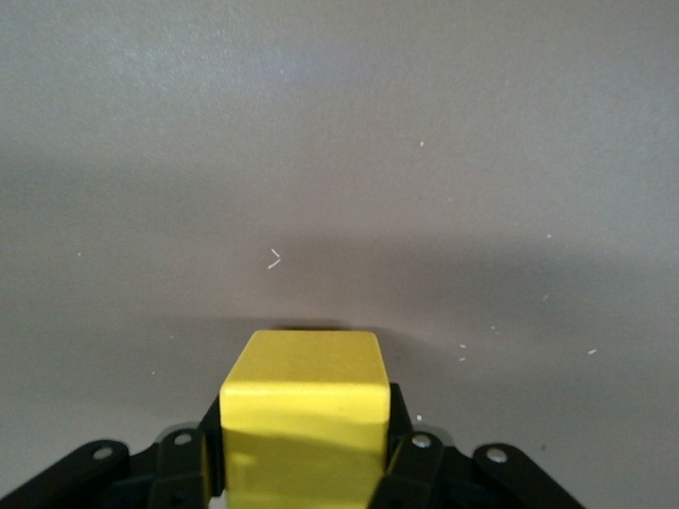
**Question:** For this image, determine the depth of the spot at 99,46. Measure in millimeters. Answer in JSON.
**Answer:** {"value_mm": 155}

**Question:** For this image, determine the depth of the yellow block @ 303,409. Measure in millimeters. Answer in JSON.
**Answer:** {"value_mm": 119}

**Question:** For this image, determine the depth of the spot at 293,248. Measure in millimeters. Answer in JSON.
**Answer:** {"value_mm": 172}

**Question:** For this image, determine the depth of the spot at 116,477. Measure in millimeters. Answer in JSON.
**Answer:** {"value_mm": 105}

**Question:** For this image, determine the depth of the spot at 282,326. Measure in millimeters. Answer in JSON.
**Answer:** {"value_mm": 180}

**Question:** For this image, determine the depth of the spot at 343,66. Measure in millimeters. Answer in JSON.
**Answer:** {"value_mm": 156}

